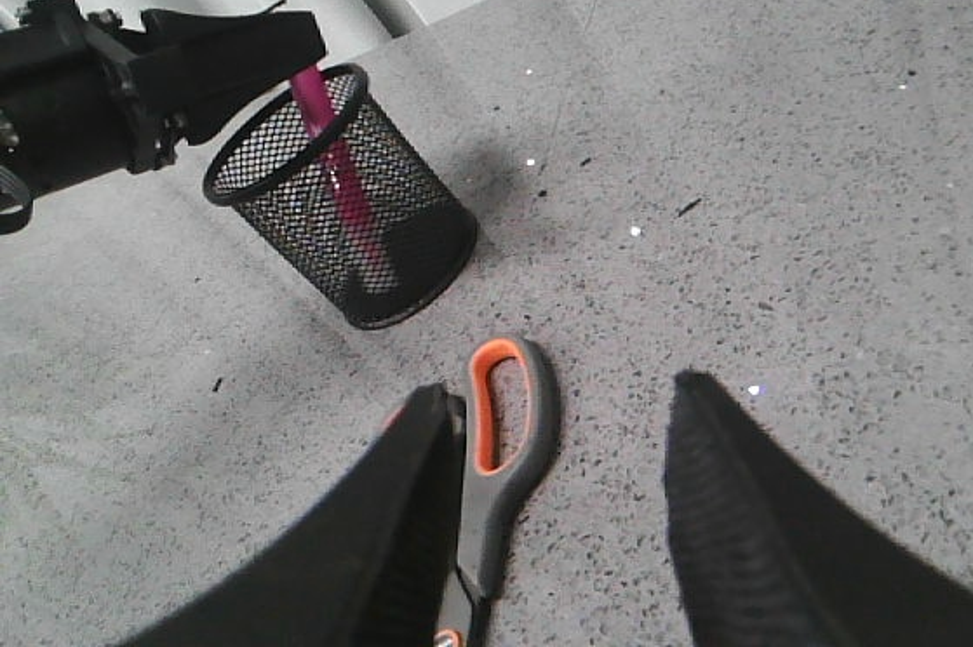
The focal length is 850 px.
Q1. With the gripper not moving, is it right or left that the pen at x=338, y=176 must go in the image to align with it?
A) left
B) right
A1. B

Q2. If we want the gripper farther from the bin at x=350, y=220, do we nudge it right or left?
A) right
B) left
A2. A

